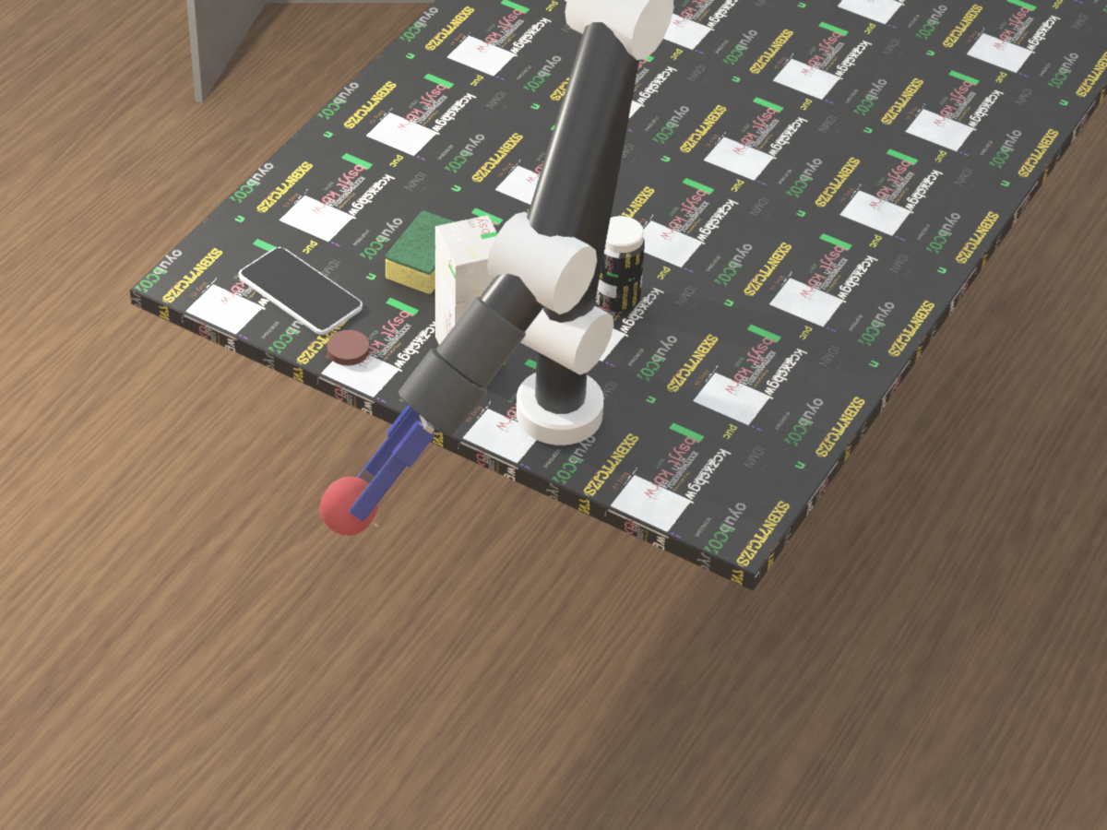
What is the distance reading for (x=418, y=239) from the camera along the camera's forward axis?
130.07 inches

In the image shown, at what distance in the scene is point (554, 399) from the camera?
3084 mm

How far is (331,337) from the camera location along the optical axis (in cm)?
321.1

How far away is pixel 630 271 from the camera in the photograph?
322.6cm

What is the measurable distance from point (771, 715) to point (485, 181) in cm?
87.7

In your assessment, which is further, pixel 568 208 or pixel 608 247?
pixel 608 247

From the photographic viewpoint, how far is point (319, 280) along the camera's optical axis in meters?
3.29

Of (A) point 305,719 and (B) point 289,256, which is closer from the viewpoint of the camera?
(B) point 289,256

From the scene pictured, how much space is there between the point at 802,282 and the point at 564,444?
437 millimetres

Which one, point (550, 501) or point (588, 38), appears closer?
point (588, 38)

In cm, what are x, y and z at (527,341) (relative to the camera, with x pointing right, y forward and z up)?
(-3.1, 303.3, 8.7)

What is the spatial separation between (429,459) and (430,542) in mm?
172

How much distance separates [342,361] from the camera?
10.463 feet

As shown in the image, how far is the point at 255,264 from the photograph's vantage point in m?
3.31

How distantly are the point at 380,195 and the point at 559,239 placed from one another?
0.74 metres

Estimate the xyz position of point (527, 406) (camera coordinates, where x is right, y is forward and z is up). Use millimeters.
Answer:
(-32, 3108, 11)

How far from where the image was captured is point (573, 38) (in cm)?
367.6
